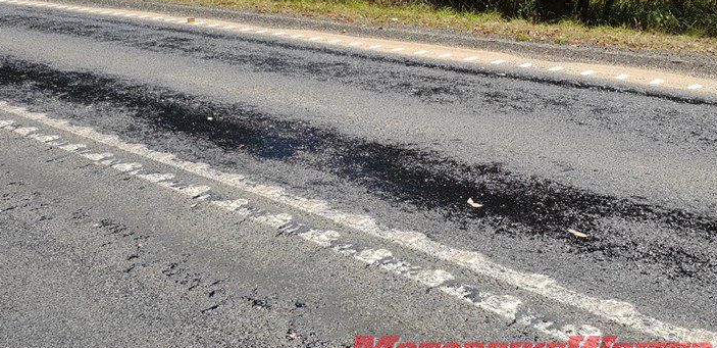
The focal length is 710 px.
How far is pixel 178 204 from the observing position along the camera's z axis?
162 inches

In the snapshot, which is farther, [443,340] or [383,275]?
[383,275]

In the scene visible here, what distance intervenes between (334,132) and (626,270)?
2884mm

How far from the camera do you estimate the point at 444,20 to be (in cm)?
1240

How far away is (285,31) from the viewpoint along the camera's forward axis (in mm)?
11142

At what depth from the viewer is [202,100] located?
666 cm

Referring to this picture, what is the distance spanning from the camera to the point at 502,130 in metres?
5.73

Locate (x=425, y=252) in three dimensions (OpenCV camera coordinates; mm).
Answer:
(335, 390, 3505)

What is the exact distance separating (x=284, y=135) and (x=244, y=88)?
180 cm

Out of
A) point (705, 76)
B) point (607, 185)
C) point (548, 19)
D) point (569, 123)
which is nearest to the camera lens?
point (607, 185)

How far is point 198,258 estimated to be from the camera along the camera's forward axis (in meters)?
3.42

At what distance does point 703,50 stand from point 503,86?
3.91 metres

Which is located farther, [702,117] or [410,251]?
[702,117]

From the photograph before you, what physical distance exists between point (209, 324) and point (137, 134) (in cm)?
305

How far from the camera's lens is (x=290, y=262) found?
3375 millimetres

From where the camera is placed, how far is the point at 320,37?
34.5 feet

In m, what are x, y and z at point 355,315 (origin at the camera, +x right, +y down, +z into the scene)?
(-0.01, 0.59, 2.92)

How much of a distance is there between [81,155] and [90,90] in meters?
2.22

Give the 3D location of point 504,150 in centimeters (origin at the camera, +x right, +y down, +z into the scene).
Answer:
(108, -17, 519)

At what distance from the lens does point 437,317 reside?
9.54 feet

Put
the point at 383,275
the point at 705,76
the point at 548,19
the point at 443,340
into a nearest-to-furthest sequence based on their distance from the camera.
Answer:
1. the point at 443,340
2. the point at 383,275
3. the point at 705,76
4. the point at 548,19

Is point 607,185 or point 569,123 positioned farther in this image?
point 569,123

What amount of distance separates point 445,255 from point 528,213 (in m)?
0.77
